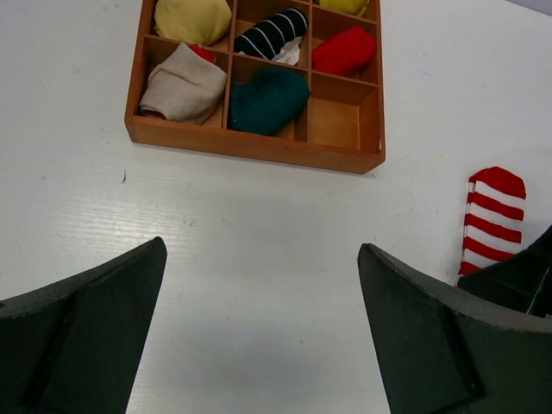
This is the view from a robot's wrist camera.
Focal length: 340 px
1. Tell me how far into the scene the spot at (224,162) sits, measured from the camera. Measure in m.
It's roughly 0.361m from the lens.
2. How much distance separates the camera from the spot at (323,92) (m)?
Estimated at 0.391m.
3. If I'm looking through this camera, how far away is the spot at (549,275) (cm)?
I'd estimate 28.6cm.
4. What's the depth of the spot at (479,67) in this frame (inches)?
About 19.5in from the camera.
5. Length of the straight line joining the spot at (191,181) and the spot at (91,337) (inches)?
Best guess: 10.5in.
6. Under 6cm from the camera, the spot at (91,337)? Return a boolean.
False
